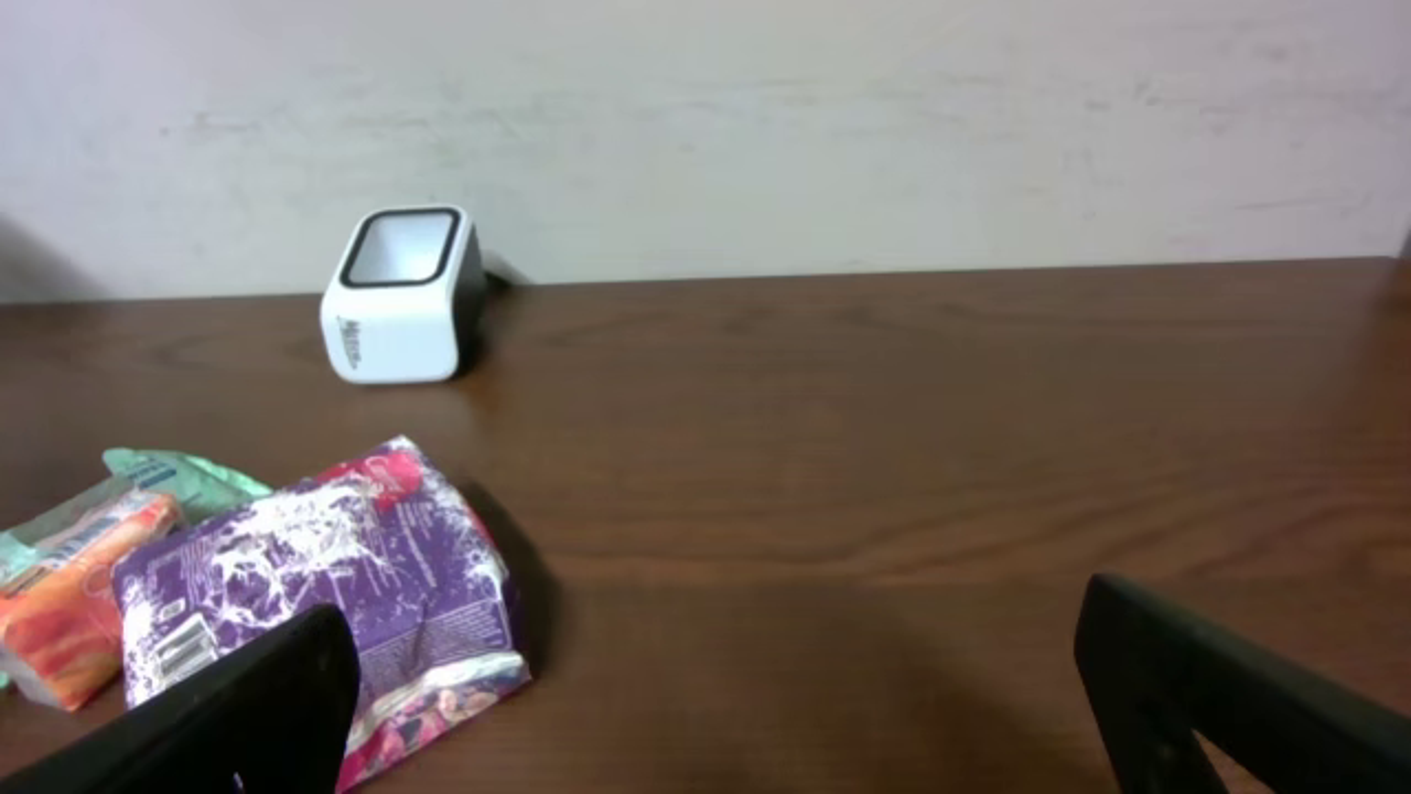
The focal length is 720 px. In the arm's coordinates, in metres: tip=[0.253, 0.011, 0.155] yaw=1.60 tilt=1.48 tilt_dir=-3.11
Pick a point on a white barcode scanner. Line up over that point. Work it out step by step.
White barcode scanner: pixel (400, 292)
Spot straight below the gripper: below the picture
Gap right in the picture ≈ -0.192 m
Gap up in the picture ≈ 0.354 m
Picture right, in the arm's axes = (cos(yaw), sin(yaw)) = (cos(1.60), sin(1.60)) = (-0.029, 1.000)
Picture up, in the arm's axes = (-sin(yaw), cos(yaw)) = (-1.000, -0.029)
Move = gap right * picture right + gap up * picture up = -0.192 * (-0.029, 1.000) + 0.354 * (-1.000, -0.029) = (-0.348, -0.202) m
Target = tip + move = (0.253, 0.011) + (-0.348, -0.202) = (-0.095, -0.191) m
Length of the move = sqrt((-0.348)^2 + (-0.202)^2) = 0.402 m
Lined up already (within 0.02 m)? 0.402 >= 0.02, so no
